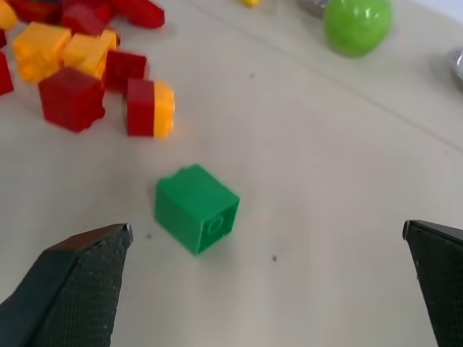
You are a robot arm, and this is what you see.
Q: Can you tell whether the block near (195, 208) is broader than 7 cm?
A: No
